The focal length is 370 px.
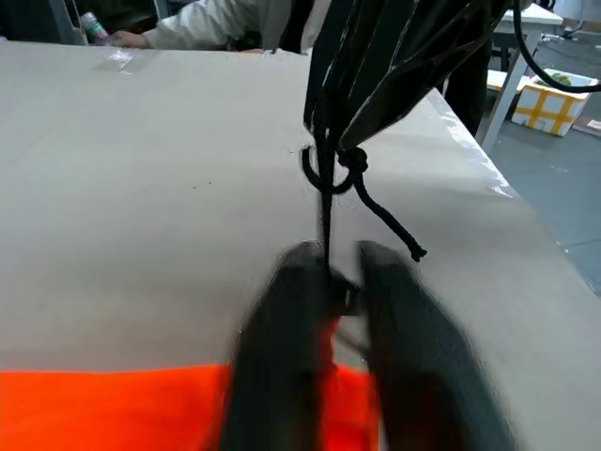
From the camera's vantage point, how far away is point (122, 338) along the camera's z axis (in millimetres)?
167

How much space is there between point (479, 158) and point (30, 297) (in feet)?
1.117

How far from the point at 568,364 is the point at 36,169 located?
0.356m

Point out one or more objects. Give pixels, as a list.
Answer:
- thin black cord [325, 187]

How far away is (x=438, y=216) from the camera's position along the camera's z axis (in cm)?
25.5

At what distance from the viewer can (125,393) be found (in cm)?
14.6

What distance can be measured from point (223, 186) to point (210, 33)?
767 mm

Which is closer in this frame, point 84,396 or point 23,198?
point 84,396

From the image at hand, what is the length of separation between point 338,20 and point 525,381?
0.171 m

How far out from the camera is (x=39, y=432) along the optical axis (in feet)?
0.442

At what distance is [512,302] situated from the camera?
0.659ft

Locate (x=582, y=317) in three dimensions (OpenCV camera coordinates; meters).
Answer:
(0.152, 0.049, 0.197)

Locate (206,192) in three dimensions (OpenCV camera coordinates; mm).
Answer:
(-66, -24, 260)

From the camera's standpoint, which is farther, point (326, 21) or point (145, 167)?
point (145, 167)

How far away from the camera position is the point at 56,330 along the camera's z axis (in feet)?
0.554

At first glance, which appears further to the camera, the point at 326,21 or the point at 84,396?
the point at 84,396

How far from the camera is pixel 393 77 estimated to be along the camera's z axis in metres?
0.079

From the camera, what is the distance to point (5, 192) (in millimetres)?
249
